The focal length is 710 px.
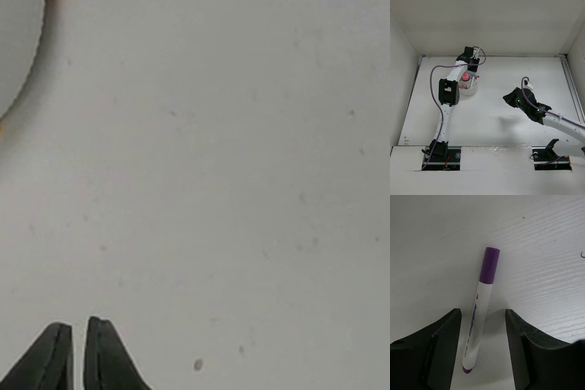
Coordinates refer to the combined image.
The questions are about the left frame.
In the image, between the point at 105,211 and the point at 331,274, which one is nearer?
the point at 331,274

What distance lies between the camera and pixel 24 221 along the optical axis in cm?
39.5

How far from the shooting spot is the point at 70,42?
0.379m

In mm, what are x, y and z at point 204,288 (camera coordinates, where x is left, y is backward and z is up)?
(-3, -319, -42)

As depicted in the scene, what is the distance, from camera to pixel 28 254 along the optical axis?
39.3 centimetres

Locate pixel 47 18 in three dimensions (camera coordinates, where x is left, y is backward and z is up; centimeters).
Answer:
(8.1, -39.1, 9.7)

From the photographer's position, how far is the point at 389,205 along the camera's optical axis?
27.1cm

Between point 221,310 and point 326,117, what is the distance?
3.63 inches

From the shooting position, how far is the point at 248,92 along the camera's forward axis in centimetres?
31.0

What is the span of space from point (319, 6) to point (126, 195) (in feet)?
0.407

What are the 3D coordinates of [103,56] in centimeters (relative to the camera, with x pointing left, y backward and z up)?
(4.7, -36.4, 7.0)

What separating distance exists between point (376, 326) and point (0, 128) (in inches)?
9.70

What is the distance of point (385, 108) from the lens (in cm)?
27.4

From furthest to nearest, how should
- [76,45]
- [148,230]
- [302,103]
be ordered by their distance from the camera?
[76,45] → [148,230] → [302,103]

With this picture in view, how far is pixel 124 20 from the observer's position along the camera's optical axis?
35.6 cm

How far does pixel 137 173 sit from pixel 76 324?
0.088 m

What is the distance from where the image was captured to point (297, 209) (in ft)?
0.962

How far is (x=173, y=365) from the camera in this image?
0.326 meters

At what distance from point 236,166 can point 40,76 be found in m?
0.142

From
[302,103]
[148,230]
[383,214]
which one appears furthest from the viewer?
[148,230]

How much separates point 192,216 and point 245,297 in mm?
45

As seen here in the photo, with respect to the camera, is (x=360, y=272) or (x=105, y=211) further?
(x=105, y=211)

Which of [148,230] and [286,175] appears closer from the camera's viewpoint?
[286,175]
